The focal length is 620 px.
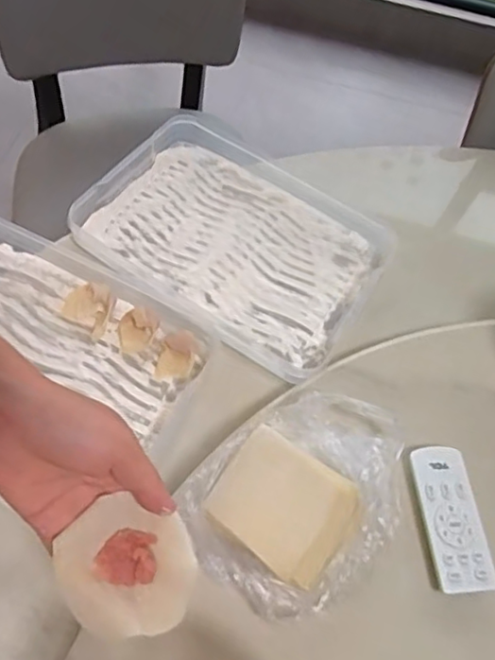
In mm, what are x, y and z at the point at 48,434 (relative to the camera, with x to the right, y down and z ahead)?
(-108, 54, 342)

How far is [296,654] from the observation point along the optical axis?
47.5 cm

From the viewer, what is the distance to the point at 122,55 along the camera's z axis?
1.057 m

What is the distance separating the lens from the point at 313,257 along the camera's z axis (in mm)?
688

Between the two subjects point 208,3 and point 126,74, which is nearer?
point 208,3

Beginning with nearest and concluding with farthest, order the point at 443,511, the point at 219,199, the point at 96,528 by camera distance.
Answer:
the point at 96,528 → the point at 443,511 → the point at 219,199

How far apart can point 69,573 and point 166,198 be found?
446mm

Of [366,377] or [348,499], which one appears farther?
[366,377]

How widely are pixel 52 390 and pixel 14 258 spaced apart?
33.6 cm

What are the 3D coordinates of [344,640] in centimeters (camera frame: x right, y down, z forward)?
(6.9, 22.0, 48.5)

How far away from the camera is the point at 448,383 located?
0.599 meters

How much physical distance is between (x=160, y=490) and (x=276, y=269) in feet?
1.147

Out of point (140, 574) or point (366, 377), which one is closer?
point (140, 574)

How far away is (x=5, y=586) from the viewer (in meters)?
0.506

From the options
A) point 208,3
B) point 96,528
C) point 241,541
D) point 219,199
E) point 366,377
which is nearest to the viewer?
point 96,528

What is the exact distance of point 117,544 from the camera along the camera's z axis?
1.227 ft

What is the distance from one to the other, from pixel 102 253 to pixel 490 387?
0.407 meters

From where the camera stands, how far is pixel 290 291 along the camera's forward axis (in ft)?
2.178

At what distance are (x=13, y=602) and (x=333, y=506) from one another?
0.838ft

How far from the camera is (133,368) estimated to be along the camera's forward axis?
1.966 ft

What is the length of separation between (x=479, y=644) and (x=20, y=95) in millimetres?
1966

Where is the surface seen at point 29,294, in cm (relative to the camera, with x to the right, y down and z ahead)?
(-22.1, -3.9, 62.2)

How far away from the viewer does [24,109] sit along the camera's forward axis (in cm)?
190.5
